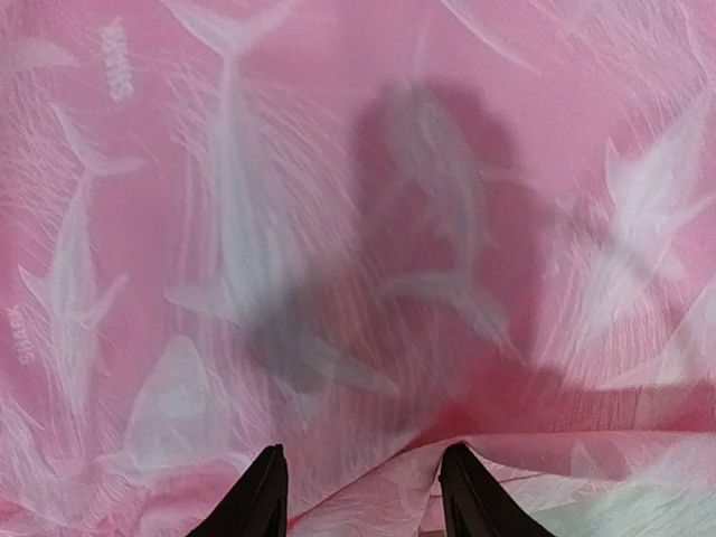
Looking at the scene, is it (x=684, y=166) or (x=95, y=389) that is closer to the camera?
(x=684, y=166)

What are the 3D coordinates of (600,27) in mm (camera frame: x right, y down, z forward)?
(69, -69, 79)

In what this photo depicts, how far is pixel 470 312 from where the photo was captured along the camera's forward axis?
0.105 metres

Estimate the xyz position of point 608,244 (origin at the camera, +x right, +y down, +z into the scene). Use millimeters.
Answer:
(74, -7, 97)

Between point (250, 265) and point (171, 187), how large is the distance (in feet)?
0.106

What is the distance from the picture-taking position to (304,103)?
0.091 m

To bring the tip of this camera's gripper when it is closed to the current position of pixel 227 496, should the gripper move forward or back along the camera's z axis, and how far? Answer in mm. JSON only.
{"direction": "back", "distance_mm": 27}

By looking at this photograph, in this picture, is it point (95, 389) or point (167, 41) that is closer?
point (167, 41)

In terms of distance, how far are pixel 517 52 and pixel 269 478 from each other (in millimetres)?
122

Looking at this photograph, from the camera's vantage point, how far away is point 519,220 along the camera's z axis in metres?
0.097

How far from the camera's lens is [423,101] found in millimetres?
89

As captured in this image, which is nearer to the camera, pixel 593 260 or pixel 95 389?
pixel 593 260

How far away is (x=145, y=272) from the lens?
10.5 cm

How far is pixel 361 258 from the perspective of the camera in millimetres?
102

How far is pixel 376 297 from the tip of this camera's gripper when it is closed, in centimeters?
4.6

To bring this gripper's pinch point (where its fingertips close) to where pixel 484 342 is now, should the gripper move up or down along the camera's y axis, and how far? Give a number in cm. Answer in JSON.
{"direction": "up", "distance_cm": 3.0}

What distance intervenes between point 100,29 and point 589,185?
0.508 ft

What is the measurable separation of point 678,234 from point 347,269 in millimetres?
109

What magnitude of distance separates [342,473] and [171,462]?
0.071 m

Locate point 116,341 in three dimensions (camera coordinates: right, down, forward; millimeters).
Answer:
(-85, 26, 113)

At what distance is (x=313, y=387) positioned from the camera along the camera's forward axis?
11.4 cm

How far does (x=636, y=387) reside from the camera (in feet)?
0.366

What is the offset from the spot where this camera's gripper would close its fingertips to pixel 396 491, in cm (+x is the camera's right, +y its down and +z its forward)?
(1.0, 1.5, 0.8)

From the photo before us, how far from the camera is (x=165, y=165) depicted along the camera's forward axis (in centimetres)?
9.6

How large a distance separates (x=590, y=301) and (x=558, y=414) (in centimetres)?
4.3
